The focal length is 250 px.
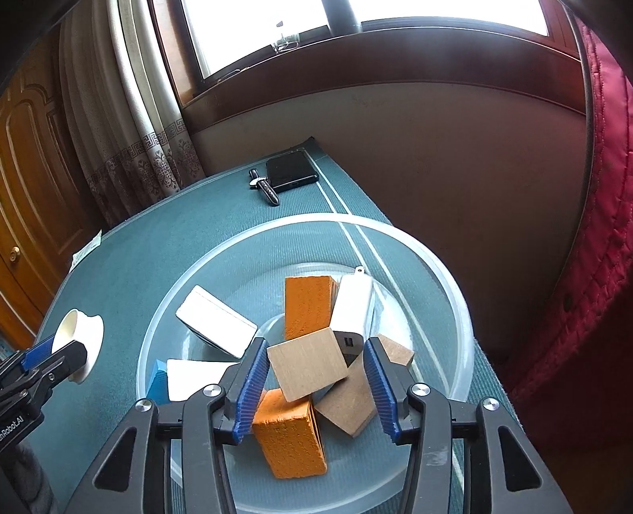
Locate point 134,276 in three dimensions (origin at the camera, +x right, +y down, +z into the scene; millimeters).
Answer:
(-271, 22, 293)

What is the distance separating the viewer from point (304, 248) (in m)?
0.223

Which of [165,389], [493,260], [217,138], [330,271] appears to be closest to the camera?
[165,389]

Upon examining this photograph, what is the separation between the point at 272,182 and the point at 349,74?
27.4 centimetres

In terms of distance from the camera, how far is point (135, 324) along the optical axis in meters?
0.216

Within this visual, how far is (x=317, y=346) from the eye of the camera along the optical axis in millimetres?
110

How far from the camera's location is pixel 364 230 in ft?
0.647

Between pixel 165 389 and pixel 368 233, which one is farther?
pixel 368 233

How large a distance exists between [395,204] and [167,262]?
18.22 inches

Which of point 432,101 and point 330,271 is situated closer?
point 330,271

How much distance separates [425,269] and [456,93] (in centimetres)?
37.9

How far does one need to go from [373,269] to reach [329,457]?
0.143 m

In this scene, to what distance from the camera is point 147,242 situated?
36.5 cm

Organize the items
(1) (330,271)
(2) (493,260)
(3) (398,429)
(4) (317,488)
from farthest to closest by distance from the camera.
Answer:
1. (2) (493,260)
2. (1) (330,271)
3. (4) (317,488)
4. (3) (398,429)

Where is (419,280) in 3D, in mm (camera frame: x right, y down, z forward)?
(72, 16, 160)

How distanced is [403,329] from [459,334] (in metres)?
0.047

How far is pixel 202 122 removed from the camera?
2.045ft

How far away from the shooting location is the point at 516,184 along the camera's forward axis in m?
0.341

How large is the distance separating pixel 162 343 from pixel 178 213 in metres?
0.334

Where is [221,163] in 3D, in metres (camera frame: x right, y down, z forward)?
(-0.301, -0.306, 0.707)

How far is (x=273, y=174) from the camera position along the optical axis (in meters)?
0.396

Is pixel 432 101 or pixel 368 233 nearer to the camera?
pixel 368 233

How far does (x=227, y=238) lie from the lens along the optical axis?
0.960ft
